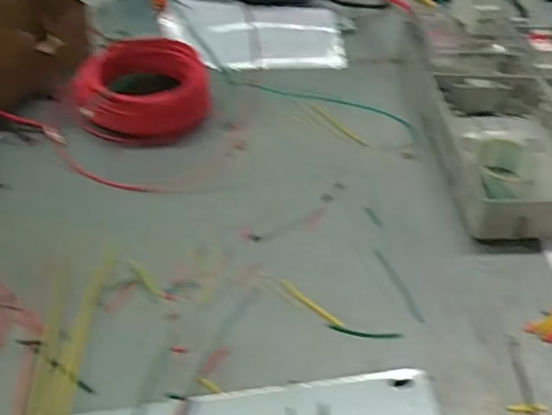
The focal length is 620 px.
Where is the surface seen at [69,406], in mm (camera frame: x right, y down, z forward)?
(-177, 172, 563)

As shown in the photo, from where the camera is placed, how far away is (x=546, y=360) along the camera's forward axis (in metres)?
0.587

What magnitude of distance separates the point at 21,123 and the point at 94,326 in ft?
1.309

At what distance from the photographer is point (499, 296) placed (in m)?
0.659

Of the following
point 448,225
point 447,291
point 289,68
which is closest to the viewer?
point 447,291

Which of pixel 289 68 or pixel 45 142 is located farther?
pixel 289 68

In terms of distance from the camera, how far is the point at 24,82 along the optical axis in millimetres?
897

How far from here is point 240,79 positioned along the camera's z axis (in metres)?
1.005

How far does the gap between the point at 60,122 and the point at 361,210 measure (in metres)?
0.439

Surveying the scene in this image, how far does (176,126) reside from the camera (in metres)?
0.903

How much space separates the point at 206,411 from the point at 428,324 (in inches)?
10.02

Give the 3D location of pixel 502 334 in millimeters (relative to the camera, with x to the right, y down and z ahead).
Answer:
(233, 131, 616)

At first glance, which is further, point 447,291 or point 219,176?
point 219,176

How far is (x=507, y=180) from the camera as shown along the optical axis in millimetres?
714

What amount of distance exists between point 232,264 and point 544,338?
33.5cm

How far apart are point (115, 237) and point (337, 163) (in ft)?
0.978

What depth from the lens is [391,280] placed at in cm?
66.8

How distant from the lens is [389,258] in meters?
0.693

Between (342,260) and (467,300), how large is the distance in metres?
0.144

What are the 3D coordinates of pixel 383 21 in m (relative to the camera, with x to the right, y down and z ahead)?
(0.210, -0.361, 1.186)

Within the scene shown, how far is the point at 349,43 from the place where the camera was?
1117 mm

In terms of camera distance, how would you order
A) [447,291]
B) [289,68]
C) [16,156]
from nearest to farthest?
[447,291]
[16,156]
[289,68]

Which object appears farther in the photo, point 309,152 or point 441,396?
point 309,152
